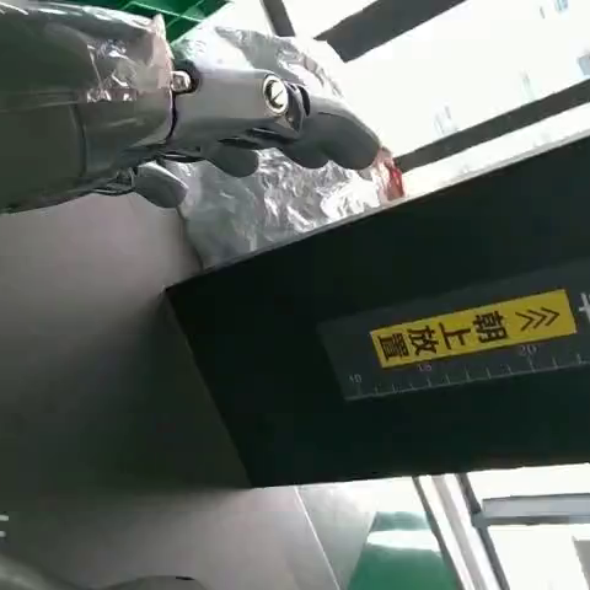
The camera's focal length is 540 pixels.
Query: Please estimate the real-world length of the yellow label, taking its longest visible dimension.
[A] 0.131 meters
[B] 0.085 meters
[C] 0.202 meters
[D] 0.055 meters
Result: B
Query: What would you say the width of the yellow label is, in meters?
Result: 0.020 meters
